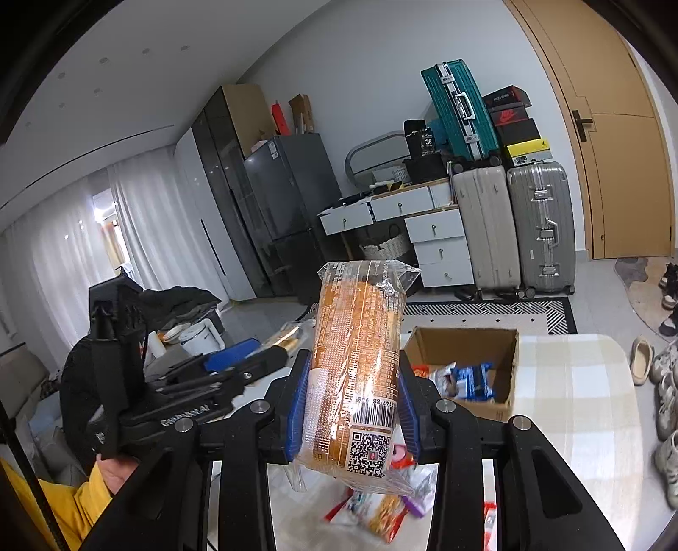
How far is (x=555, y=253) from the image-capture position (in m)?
1.168

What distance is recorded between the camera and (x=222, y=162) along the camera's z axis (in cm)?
246.5

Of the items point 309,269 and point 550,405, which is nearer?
point 550,405

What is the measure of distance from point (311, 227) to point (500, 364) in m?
1.973

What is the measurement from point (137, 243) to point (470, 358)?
394.5 cm

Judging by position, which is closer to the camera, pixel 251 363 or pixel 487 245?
pixel 251 363

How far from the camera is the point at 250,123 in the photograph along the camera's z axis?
2227 millimetres

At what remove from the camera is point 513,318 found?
1294 mm

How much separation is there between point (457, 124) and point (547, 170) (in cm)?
61.8

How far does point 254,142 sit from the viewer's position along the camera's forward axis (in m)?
2.268

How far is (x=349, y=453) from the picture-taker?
89 mm

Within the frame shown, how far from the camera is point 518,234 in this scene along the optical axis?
1270mm

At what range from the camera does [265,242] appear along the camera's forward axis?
104.90 inches

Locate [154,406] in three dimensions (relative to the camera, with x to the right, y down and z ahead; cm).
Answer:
(-10.6, 6.0, 10.0)

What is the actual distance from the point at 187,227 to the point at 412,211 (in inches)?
129.14

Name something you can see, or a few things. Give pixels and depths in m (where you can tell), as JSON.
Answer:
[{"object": "checked table", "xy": [576, 389]}, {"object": "cardboard box", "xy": [466, 343], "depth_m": 0.464}]

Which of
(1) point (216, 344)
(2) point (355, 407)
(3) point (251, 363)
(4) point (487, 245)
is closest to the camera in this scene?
(2) point (355, 407)

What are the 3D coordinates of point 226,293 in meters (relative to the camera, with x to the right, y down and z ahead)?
(-1.922, -0.008, 3.699)
